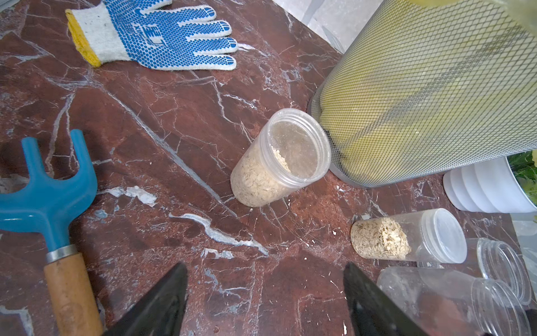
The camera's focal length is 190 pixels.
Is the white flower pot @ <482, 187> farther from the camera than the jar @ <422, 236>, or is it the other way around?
the white flower pot
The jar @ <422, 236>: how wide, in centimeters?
5.6 centimeters
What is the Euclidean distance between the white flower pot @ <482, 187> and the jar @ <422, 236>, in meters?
0.331 meters
